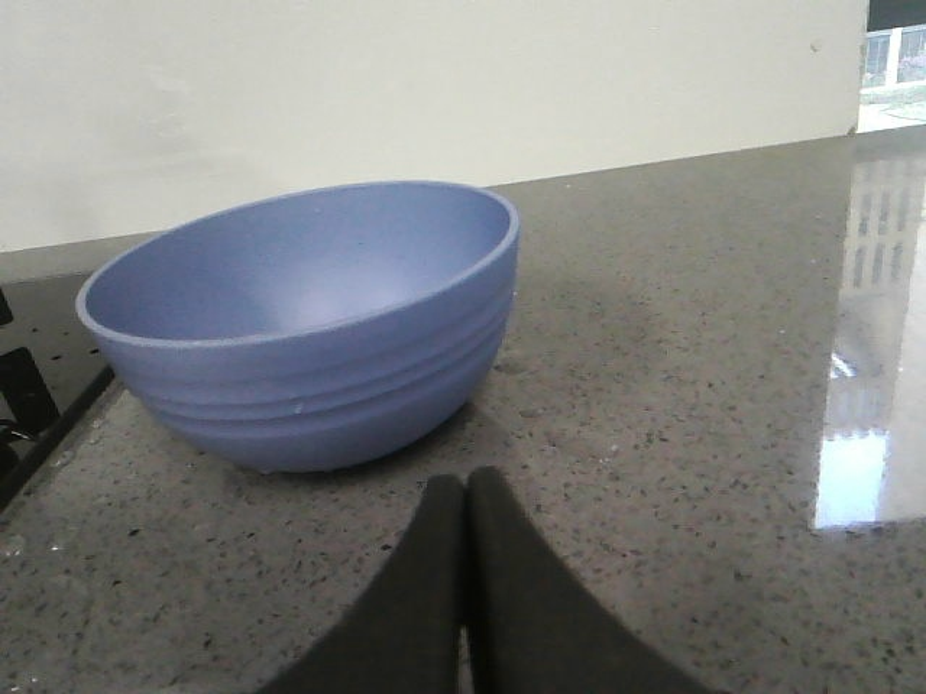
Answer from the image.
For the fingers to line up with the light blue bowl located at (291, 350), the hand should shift 1.8 inches left.
